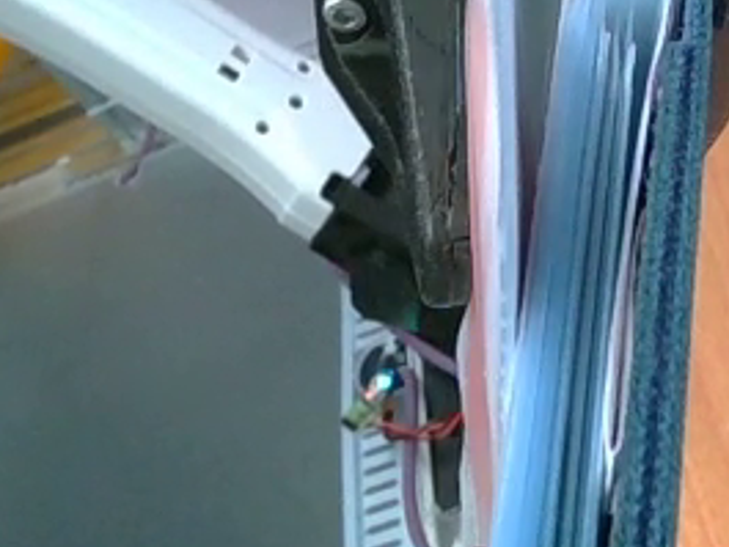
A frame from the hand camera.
(1) Which is further off, pixel (185, 460) or pixel (425, 17)?
Solution: Pixel (185, 460)
(2) I'd like the distance from the camera to pixel (213, 534). (Unit: inches)
Solution: 23.4 inches
(3) Pixel (515, 504): less than 2 inches from camera? Reply YES or NO.
Solution: NO
(4) Range to pixel (273, 141)? (Unit: inches)
Solution: 18.2 inches
(5) depth of pixel (254, 523)
(Unit: inches)
Solution: 23.0 inches
(6) Is the separation between pixel (83, 229) and the camera under 20 inches? Reply YES or NO.
Solution: NO
(7) Roughly how far is pixel (213, 534) from pixel (425, 17) in the actual scene? (Unit: inches)
Solution: 19.8 inches
